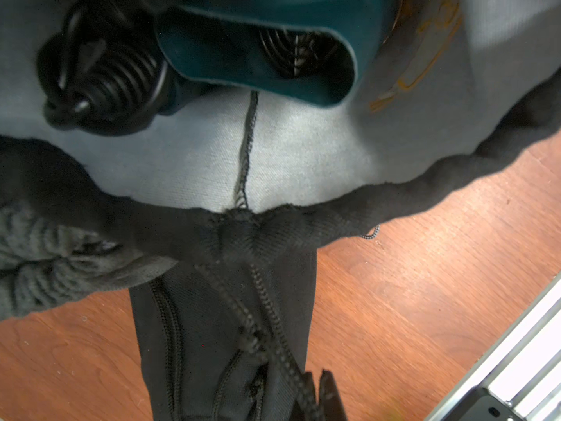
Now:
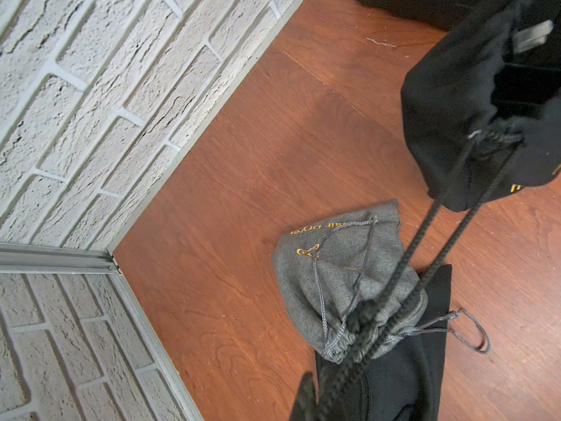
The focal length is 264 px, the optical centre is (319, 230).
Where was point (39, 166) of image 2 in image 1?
out of view
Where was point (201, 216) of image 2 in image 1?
out of view
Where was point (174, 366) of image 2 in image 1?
out of view
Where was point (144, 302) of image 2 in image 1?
out of view
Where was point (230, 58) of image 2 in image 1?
out of view
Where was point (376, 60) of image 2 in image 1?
out of view
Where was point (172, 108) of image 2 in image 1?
out of view
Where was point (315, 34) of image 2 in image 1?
out of view
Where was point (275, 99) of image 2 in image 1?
out of view
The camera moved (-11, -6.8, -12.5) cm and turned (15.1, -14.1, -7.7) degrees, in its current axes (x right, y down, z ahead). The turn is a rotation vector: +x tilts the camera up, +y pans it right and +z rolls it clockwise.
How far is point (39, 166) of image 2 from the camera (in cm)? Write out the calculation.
Same point in image 1: out of view, so can't triangulate
Depth ≈ 40.5 cm
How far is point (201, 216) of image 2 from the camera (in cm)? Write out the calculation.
Same point in image 1: out of view, so can't triangulate
Depth ≈ 49.6 cm
